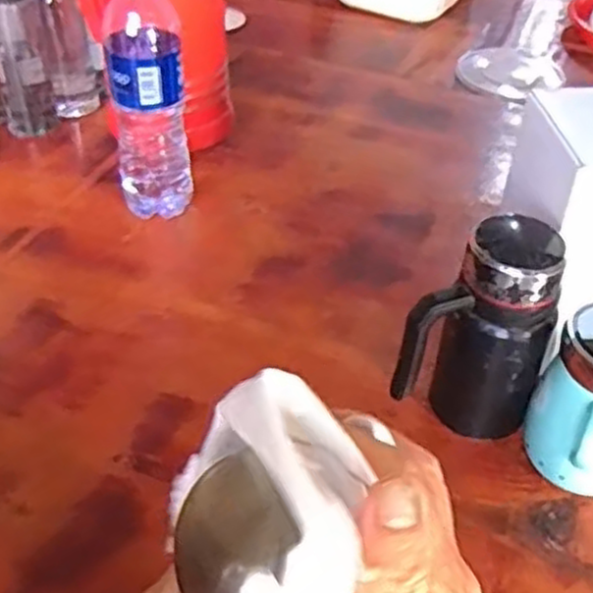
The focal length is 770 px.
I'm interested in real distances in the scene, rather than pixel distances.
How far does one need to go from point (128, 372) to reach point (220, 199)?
23.3 centimetres

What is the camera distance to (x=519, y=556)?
0.494 metres

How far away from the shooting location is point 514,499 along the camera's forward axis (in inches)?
20.67

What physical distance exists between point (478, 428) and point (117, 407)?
0.874 ft

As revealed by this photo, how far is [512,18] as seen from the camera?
1.198 m

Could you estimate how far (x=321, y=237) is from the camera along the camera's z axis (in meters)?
0.733

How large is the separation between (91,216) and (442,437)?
395 millimetres

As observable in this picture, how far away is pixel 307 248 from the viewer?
72.1cm

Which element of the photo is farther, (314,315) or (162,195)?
(162,195)

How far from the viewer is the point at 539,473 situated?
541 millimetres

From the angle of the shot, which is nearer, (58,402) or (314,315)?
(58,402)

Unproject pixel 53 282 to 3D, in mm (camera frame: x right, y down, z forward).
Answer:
(-210, -13, 680)

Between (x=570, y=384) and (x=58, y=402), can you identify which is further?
(x=58, y=402)

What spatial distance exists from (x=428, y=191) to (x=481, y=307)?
312 mm

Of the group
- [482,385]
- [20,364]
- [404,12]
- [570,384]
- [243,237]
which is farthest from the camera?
[404,12]

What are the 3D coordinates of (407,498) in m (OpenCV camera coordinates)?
(0.031, 0.057, 0.218)

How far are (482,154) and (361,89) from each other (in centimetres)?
21.7

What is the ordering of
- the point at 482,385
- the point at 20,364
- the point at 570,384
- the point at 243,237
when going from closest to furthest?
the point at 570,384 → the point at 482,385 → the point at 20,364 → the point at 243,237

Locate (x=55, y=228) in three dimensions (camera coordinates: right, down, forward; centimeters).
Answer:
(-22.5, -6.4, 73.3)

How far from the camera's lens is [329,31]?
1159mm

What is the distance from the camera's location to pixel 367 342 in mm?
626

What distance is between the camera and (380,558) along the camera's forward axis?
21.4cm

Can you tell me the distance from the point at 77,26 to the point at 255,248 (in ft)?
1.283
